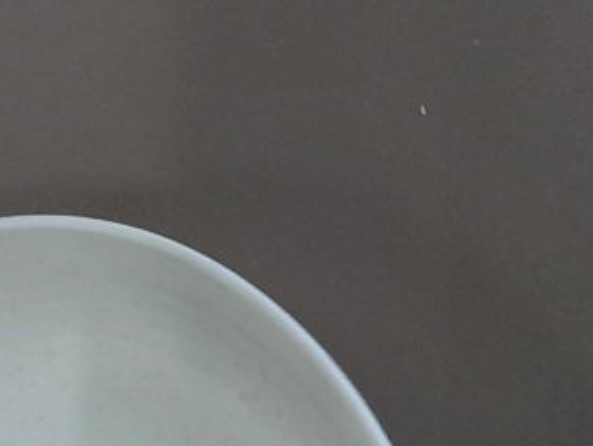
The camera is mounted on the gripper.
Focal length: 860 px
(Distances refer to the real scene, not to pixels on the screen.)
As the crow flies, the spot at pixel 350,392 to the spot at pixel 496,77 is three inches.
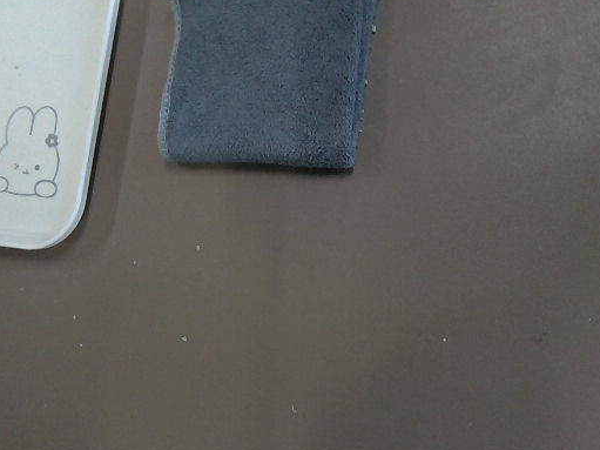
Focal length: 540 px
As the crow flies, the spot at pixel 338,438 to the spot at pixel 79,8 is thirteen inches.
